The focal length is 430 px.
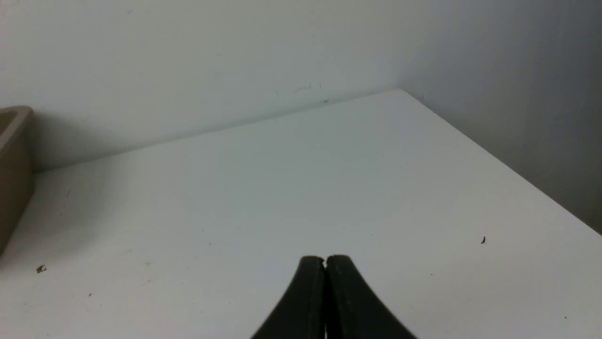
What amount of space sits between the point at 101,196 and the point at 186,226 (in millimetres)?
134

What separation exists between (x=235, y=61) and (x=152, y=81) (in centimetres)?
10.4

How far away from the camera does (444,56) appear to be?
612mm

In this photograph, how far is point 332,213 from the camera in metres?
0.392

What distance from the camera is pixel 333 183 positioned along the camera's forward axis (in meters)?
0.434

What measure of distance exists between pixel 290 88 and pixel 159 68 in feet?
0.546

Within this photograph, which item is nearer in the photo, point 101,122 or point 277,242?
point 277,242

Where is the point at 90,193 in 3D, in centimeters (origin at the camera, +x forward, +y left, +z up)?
(48.4, 24.9, -1.9)

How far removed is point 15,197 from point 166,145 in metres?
0.177

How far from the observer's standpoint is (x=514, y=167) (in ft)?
2.492

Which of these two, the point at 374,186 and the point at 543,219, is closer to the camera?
the point at 543,219

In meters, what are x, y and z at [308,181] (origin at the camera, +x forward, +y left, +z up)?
(0.444, 0.002, -0.004)

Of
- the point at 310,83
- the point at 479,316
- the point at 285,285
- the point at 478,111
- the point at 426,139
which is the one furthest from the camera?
the point at 478,111

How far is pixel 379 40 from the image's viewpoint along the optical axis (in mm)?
575

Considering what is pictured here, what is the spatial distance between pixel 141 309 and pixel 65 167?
0.310 meters

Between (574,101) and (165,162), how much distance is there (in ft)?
2.160

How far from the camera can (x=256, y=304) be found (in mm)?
314

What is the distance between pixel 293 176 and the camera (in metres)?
0.456

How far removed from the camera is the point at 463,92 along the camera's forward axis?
65.1cm

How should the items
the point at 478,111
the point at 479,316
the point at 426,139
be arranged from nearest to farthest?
the point at 479,316, the point at 426,139, the point at 478,111

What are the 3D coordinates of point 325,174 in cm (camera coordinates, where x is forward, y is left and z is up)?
(45.1, -1.6, 0.3)

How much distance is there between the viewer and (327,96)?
0.597 metres

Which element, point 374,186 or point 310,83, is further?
point 310,83
